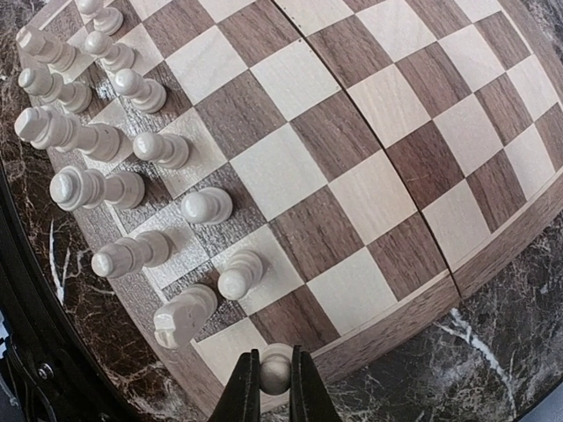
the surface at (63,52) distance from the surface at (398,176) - 181 mm
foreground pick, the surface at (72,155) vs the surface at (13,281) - the surface at (72,155)
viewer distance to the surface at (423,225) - 120 mm
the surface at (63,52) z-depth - 120 mm
